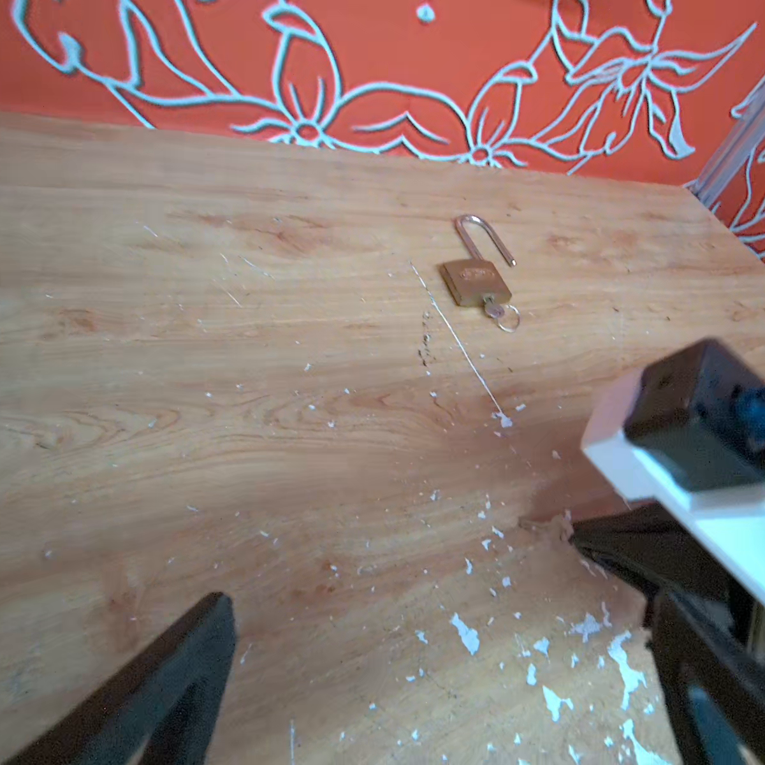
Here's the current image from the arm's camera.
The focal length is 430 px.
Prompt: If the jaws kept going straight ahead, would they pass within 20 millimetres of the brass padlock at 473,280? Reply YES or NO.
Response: NO.

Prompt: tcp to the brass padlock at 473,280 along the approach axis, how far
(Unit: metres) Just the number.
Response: 0.33

